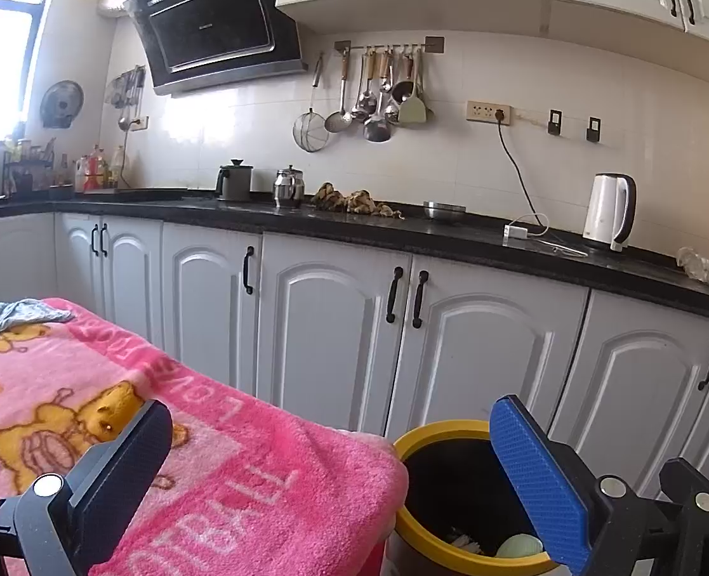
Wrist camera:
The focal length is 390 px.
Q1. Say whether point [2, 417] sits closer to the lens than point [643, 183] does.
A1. yes

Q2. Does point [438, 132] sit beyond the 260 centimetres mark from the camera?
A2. no

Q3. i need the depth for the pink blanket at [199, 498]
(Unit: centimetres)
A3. 27.4 centimetres

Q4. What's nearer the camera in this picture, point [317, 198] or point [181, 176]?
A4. point [317, 198]

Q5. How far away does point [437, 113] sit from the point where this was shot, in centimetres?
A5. 128.7 centimetres

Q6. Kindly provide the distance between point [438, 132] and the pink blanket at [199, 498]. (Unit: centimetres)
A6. 133.0 centimetres

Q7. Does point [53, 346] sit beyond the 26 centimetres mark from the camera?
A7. yes

